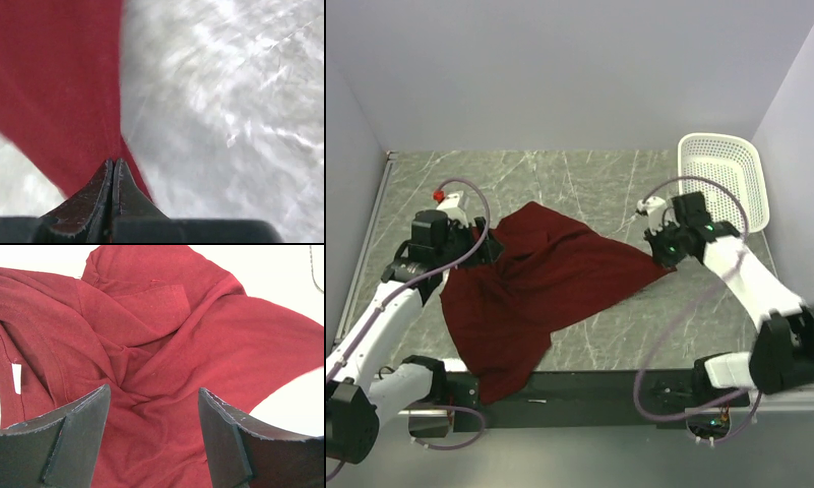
the red cloth @ (31, 51) side-to-side offset relative to the gripper ... Left: 6.9 centimeters
the red cloth @ (31, 51) offset from the gripper tips along pointing direction ... 11.0 centimeters
